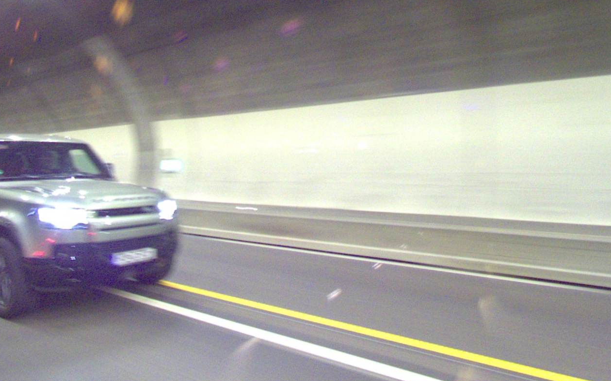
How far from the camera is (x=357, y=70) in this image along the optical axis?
12932 mm

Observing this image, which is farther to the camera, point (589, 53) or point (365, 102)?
point (365, 102)

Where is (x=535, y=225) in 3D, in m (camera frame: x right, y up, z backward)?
(4.85, -0.69, -11.18)

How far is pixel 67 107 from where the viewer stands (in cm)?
2103

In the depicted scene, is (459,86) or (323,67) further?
(323,67)

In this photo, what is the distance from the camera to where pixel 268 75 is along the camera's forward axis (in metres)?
14.4

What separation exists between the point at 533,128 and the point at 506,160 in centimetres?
87

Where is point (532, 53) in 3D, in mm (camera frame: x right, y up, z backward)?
(4753, 2839, -10797)

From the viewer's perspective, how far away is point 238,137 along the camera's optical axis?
16.1 meters

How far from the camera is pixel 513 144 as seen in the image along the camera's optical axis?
11.6 metres

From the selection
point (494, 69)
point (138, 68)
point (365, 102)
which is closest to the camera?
point (494, 69)

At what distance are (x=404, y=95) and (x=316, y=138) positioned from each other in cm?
291

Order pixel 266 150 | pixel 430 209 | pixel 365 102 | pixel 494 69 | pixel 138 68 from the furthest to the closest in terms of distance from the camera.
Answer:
pixel 138 68, pixel 266 150, pixel 365 102, pixel 430 209, pixel 494 69

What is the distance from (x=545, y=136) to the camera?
11195 mm

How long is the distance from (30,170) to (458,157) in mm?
9492

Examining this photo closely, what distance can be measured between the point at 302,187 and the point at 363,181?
2.00 metres

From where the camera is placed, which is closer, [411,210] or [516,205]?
[516,205]

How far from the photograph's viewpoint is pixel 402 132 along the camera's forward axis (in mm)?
12947

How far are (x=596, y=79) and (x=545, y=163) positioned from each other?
1.90 metres

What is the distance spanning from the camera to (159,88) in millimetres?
17078

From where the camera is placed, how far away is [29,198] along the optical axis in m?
5.76

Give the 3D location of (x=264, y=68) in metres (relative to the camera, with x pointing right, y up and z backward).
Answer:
(-1.24, 3.57, -14.25)

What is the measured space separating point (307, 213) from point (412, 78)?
4.72 meters
